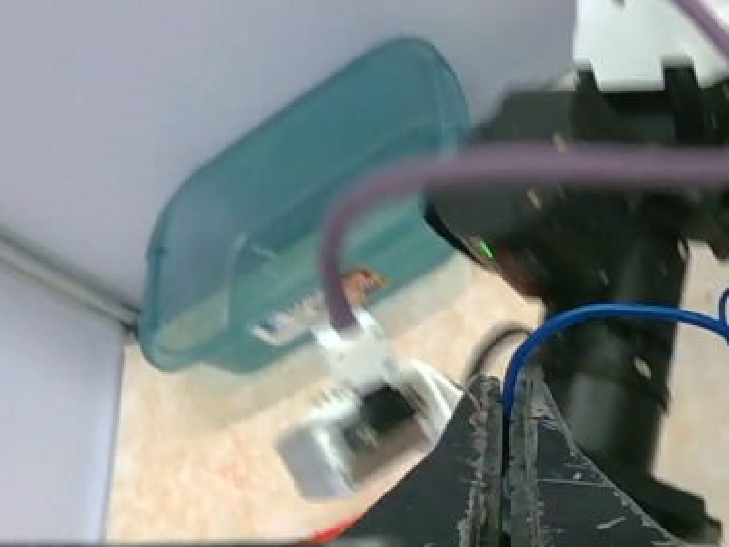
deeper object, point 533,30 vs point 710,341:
point 533,30
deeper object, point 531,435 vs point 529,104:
point 529,104
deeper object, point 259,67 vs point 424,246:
point 259,67
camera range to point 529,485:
9 cm
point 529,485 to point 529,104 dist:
23 cm
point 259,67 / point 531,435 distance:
76 cm
